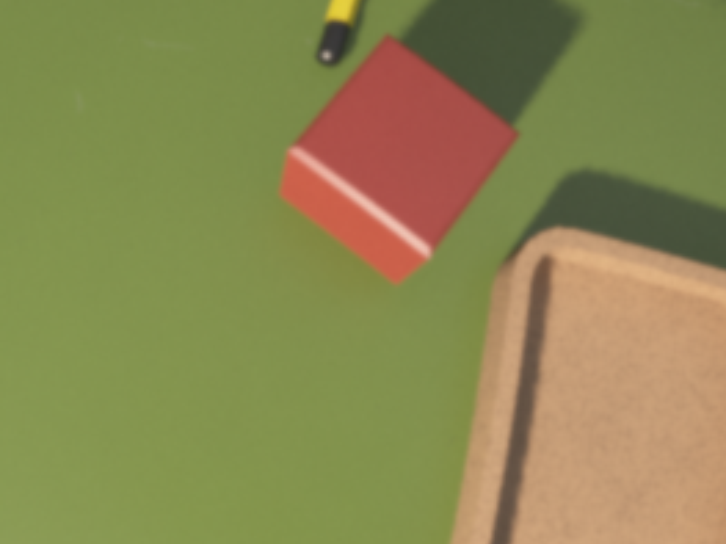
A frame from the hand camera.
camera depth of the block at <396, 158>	18.2 centimeters.
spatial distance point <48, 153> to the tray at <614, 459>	18.7 centimeters.
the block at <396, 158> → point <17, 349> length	11.4 centimeters.
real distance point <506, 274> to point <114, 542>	13.0 centimeters.
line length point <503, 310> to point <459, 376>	2.3 centimeters.
